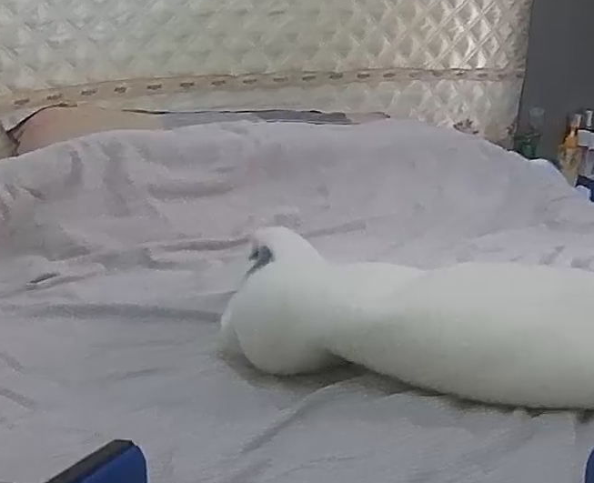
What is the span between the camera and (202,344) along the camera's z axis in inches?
26.01

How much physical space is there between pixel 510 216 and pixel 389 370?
0.51 metres

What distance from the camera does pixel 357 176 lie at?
1.00m

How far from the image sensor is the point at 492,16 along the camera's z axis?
4.631 ft

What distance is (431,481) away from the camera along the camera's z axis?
0.47 meters

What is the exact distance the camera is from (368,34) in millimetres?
1307

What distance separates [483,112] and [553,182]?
0.44m

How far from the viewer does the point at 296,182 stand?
3.176ft

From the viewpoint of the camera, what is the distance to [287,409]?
1.813ft

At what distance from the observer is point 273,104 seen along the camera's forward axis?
1.27 m

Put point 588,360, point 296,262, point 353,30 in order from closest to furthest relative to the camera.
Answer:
point 588,360 < point 296,262 < point 353,30

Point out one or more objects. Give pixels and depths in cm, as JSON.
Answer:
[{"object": "quilted cream headboard", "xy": [78, 10], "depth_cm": 108.9}, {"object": "white fleece garment", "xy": [494, 327], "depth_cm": 55.5}, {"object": "grey bed sheet", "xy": [5, 302], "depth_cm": 72.8}]

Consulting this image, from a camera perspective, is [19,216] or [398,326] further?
[19,216]

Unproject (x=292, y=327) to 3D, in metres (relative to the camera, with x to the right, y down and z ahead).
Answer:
(-0.004, 0.073, 0.588)

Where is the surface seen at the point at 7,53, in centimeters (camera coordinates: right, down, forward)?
(-49.8, -32.4, 106.4)

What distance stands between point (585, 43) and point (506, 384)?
130.6 centimetres

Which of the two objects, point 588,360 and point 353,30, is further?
point 353,30

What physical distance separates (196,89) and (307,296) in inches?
28.45
